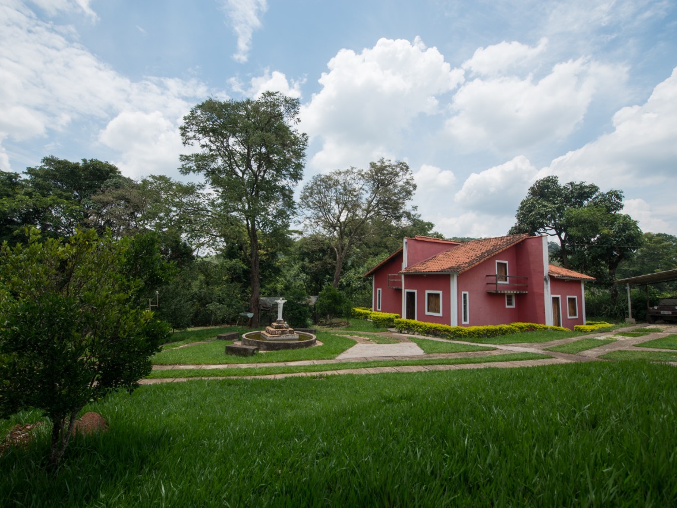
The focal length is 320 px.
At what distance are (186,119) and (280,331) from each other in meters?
13.9

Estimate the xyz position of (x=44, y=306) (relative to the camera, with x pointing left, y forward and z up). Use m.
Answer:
(2.36, 2.42, -0.42)

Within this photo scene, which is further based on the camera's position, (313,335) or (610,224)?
(610,224)

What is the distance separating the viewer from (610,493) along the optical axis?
69.1 inches

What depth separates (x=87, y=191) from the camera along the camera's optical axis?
2869 cm

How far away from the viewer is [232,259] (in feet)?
84.2

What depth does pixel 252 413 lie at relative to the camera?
4374mm

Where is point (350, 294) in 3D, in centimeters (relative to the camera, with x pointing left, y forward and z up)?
(-109, 3033, -382)

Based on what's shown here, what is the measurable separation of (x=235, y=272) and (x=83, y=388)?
23.9m

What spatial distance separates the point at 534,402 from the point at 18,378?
4.85 meters

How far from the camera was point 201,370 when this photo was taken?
8276 millimetres

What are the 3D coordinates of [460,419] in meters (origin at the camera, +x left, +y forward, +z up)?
(-1.17, 3.14, -1.60)

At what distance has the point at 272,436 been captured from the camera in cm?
316

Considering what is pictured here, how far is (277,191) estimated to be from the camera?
66.0ft

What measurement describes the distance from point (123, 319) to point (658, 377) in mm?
6592

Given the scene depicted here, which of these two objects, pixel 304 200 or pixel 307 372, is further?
pixel 304 200

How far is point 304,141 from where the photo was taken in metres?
20.4

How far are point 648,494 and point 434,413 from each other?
1.88 m

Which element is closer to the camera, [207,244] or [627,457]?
[627,457]

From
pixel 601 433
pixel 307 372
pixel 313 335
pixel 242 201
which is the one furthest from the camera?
pixel 242 201

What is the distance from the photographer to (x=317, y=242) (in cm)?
3211

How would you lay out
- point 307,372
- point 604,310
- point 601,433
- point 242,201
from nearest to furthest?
point 601,433
point 307,372
point 242,201
point 604,310

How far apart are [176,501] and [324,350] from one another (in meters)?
9.95
